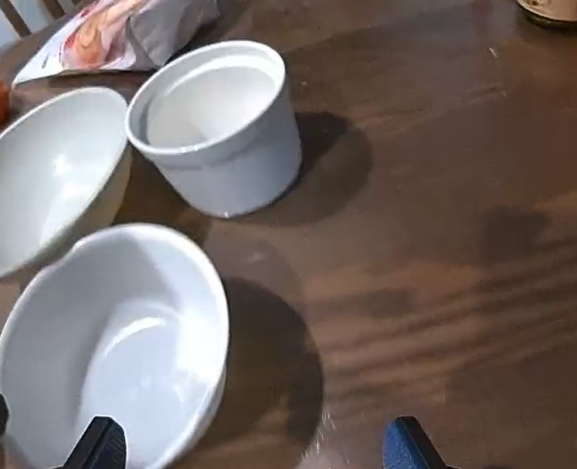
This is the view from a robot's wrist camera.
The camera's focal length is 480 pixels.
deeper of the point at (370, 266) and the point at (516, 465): the point at (370, 266)
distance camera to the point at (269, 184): 24.0 centimeters
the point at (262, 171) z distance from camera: 22.9 centimeters
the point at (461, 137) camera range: 25.2 centimeters
